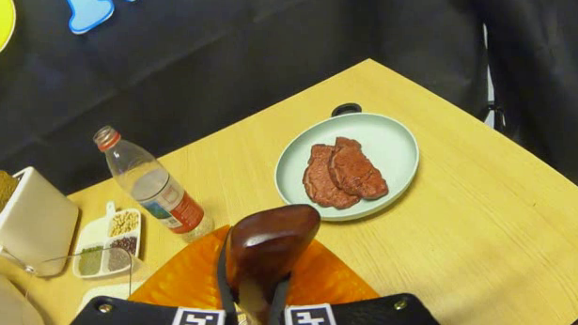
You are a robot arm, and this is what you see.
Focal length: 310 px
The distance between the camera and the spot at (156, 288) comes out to 0.092 m.
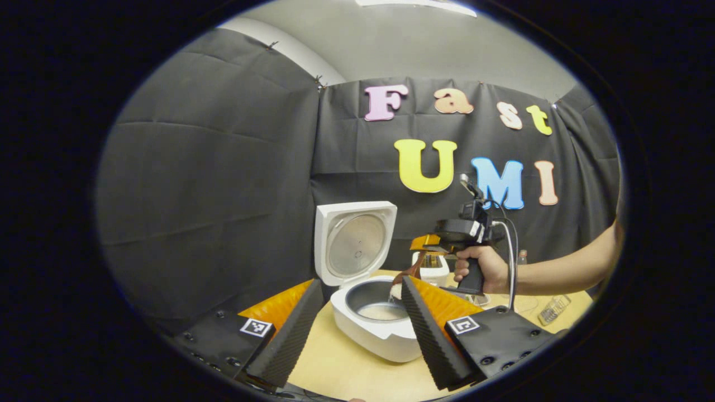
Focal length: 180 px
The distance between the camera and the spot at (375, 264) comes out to 0.560 m.
